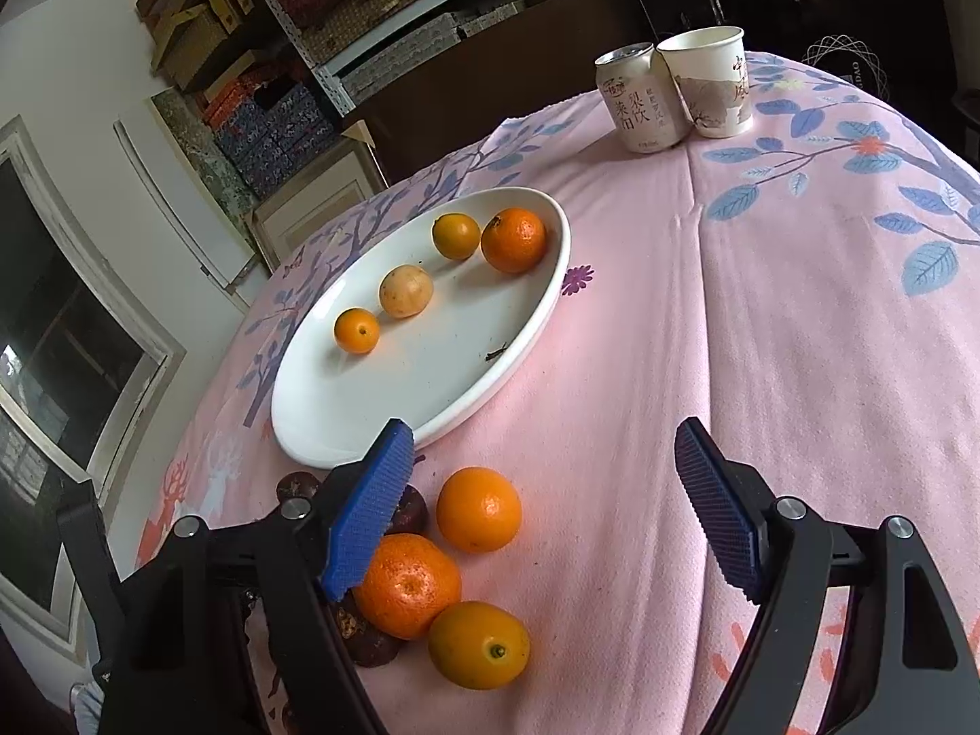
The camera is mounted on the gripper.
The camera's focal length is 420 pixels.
Question: Wedging a spacer between the pale yellow-tan round fruit at (x=405, y=291) and the paper cup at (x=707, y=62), should it be placed just left or right of the pale yellow-tan round fruit at (x=405, y=291) in the image?
Answer: right

Question: If you stuck a marker halfway between the pale yellow-tan round fruit at (x=405, y=291) and the paper cup, which side of the marker would the pale yellow-tan round fruit at (x=405, y=291) be on, left or right?
Answer: left

